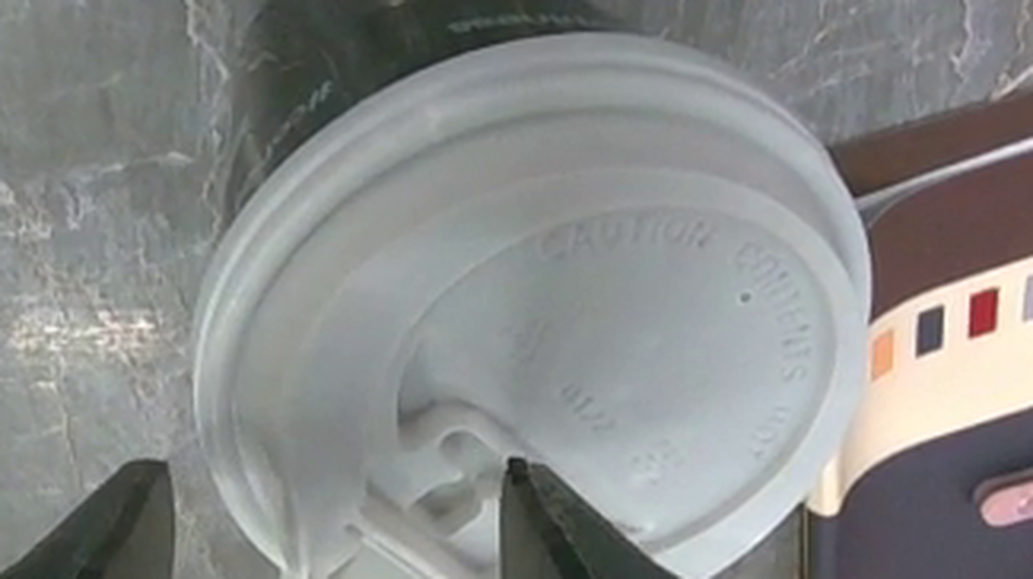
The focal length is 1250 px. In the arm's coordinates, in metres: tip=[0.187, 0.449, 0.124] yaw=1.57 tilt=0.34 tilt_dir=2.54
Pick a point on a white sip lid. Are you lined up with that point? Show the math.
White sip lid: pixel (573, 256)
Where the gripper would land: (335, 482)
Error right in the image: about 0.027 m
Error up in the image: about 0.028 m
Image right, in the arm's axes = (cos(yaw), sin(yaw)) = (cos(1.57), sin(1.57)) = (0.001, 1.000)
Image up, in the arm's axes = (-sin(yaw), cos(yaw)) = (-1.000, 0.001)
Move = error right * image right + error up * image up = 0.027 * (0.001, 1.000) + 0.028 * (-1.000, 0.001) = (-0.028, 0.027) m
Target = tip + move = (0.187, 0.449) + (-0.028, 0.027) = (0.159, 0.476) m
Distance to move = sqrt((-0.028)^2 + 0.027^2) = 0.039 m
Lined up (within 0.02 m)? 0.039 >= 0.02, so no
